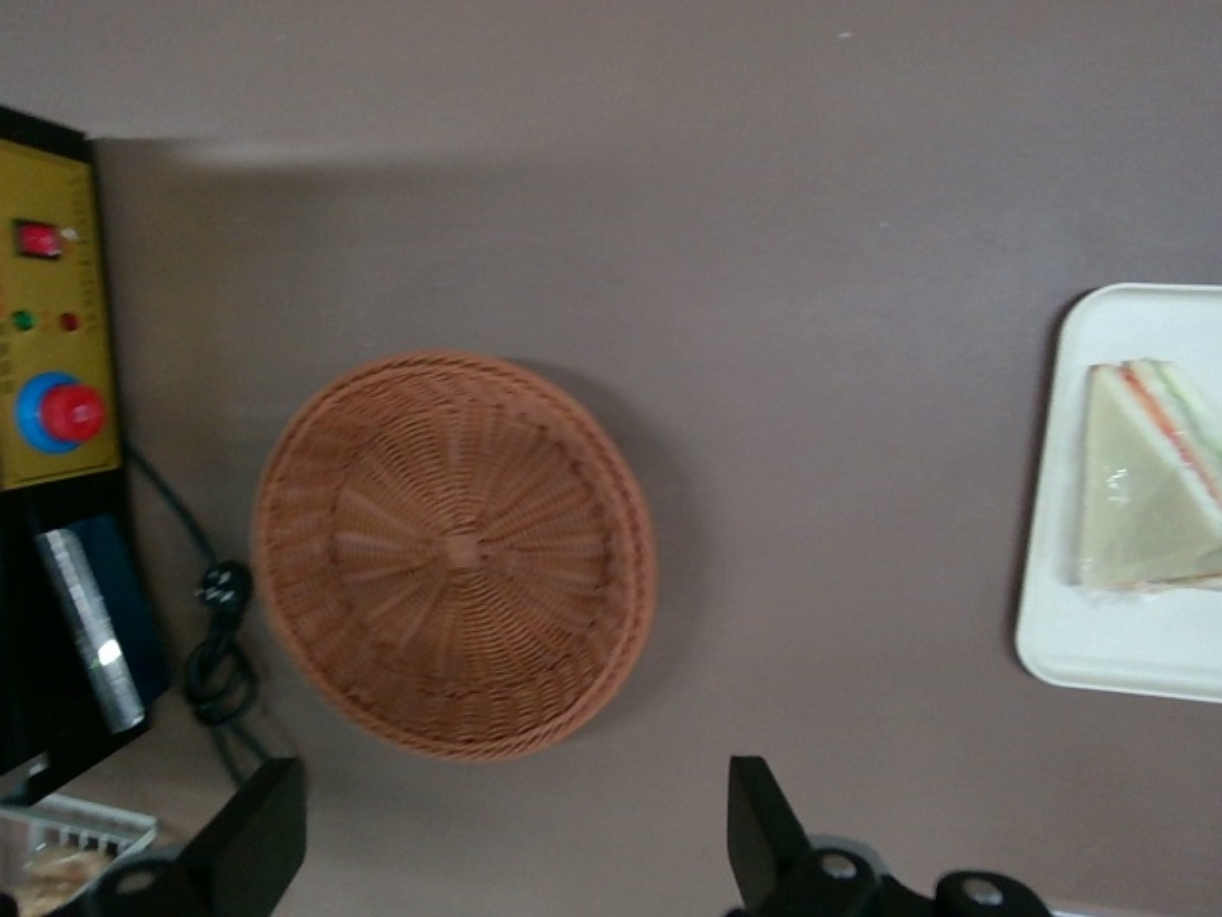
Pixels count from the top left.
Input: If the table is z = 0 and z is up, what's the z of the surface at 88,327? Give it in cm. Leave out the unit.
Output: 3.5
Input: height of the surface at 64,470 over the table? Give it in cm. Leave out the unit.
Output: 7.0
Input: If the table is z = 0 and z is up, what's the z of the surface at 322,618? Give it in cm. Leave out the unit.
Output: 3.3
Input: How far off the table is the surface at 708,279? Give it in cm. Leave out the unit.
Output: 0.0
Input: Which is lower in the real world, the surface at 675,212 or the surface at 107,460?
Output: surface at 675,212
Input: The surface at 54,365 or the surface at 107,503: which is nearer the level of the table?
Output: surface at 107,503
